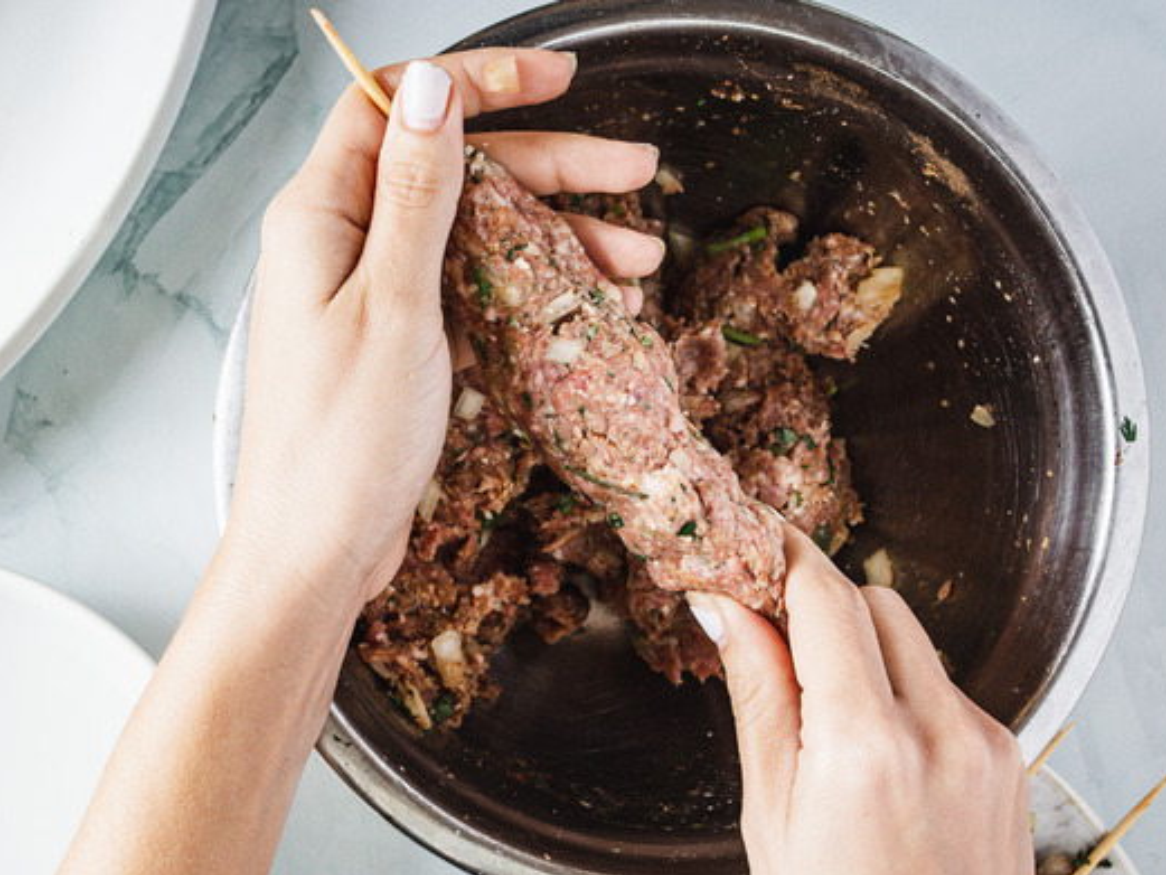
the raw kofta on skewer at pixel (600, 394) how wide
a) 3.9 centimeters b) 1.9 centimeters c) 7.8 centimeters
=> a) 3.9 centimeters
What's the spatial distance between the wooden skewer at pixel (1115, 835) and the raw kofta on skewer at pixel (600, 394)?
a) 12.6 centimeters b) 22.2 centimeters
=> b) 22.2 centimeters
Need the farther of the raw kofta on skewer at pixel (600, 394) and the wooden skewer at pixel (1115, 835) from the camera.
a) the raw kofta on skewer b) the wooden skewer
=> b) the wooden skewer
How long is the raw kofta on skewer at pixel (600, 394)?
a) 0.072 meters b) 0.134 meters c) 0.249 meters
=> b) 0.134 meters
